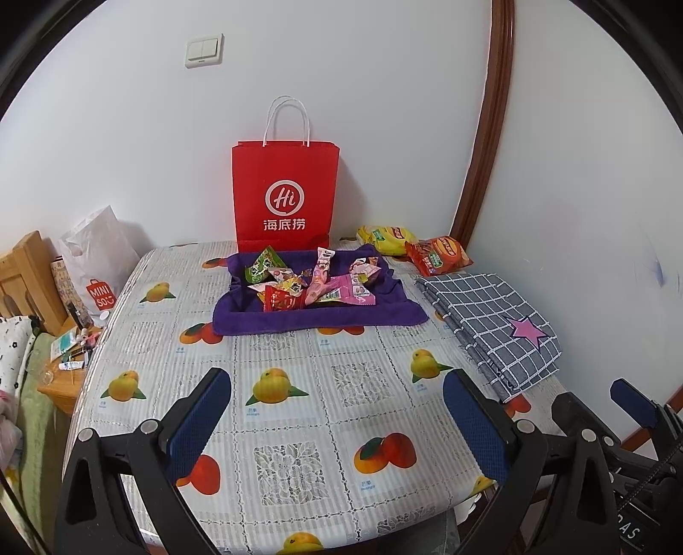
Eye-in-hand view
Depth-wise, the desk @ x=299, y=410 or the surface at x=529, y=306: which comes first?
The desk @ x=299, y=410
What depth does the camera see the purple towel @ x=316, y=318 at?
43.8 cm
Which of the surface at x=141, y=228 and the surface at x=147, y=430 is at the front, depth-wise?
The surface at x=147, y=430
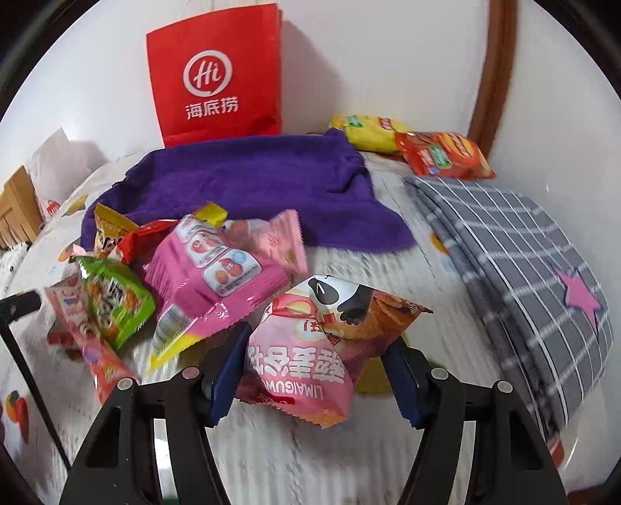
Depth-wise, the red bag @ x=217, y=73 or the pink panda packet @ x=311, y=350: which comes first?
The pink panda packet
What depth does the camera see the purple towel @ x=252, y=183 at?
28.8 cm
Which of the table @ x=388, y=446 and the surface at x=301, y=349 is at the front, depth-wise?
The surface at x=301, y=349
